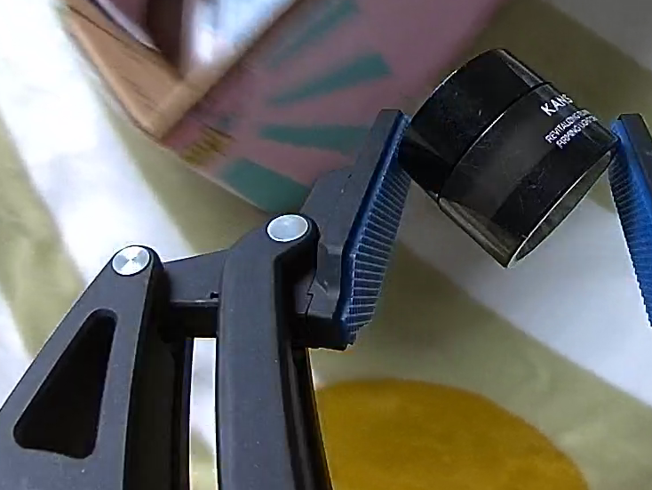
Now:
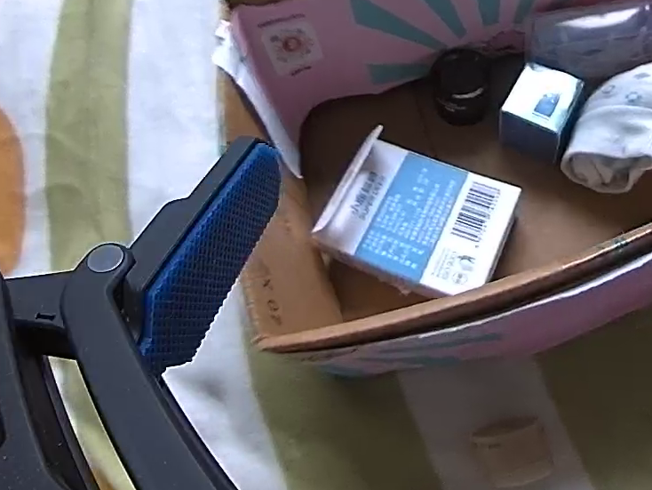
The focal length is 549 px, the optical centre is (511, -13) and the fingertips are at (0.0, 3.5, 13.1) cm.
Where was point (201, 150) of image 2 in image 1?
[75, 99]
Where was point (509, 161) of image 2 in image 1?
out of view
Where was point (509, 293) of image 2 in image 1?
out of view
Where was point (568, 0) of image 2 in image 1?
out of view
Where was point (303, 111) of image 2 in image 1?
[140, 1]
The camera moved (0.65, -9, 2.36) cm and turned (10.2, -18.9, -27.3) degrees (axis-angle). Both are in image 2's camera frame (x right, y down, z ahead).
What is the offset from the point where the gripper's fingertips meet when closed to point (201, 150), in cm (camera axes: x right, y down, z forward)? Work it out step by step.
In image 1: (75, 99)
Lens distortion: too large to triangulate
Depth by eye ≈ 27.4 cm
Right of the camera ≈ -18.2 cm
Down from the camera ≈ 9.6 cm
From the fingertips = (right, down, depth) - fingertips = (-18.2, 9.6, 27.4) - (0.0, 3.5, 13.1) = (-18.2, 6.1, 14.3) cm
Between the fingers? no
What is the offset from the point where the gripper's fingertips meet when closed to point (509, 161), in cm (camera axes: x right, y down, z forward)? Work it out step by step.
In image 1: out of view, so can't triangulate
Depth by eye ≈ 29.6 cm
Right of the camera ≈ -0.1 cm
Down from the camera ≈ 9.7 cm
From the fingertips = (right, down, depth) - fingertips = (-0.1, 9.7, 29.6) - (0.0, 3.5, 13.1) = (-0.1, 6.2, 16.5) cm
Between the fingers? no
